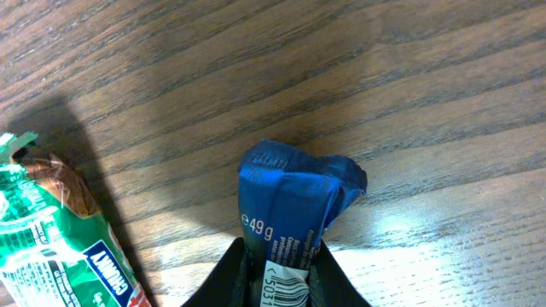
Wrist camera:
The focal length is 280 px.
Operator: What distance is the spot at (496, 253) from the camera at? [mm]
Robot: 96 millimetres
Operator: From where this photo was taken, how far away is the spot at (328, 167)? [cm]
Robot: 7.1 centimetres
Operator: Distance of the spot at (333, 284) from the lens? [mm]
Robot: 62 millimetres
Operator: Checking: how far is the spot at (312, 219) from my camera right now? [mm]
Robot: 71 millimetres
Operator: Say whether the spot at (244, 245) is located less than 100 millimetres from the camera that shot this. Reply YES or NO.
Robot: YES
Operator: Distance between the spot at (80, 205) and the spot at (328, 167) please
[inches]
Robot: 3.2 inches
